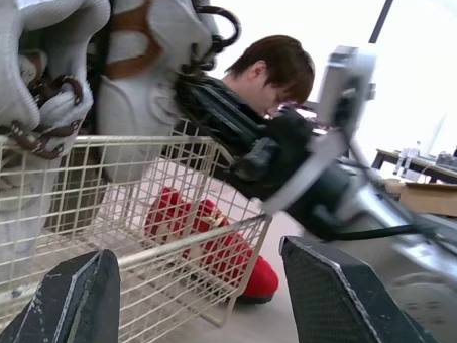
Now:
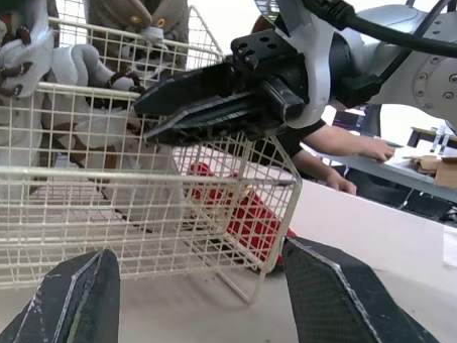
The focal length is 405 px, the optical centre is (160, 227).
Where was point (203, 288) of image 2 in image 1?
[176, 323]
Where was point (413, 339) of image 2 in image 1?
on the gripper
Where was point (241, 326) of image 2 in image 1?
out of view
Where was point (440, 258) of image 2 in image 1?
hidden
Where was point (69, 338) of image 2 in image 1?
on the gripper
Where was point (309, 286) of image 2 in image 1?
on the gripper
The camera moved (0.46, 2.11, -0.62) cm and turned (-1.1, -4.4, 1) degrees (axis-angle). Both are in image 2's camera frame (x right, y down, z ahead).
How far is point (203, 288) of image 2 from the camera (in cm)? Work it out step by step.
In image 1: (176, 323)
Lens distortion: small
Without the rotation = (176, 323) rotated by (1.1, 4.4, -1) degrees = (209, 315)
Shift in y = 315 - 288 = 27 px
Pixels from centre = 315 - 227 = 88 px
Depth = (focal length * move down - pixels from centre * move ahead) / shift = (405 * 2.11 - 88 * (-0.62)) / 27 = (854.55 - (-54.56)) / 27 = 909.11 / 27 = 33.7 cm
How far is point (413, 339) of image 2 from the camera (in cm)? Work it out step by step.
In image 1: it moves with the camera, so can't triangulate
Estimated depth ≈ 6.2 cm
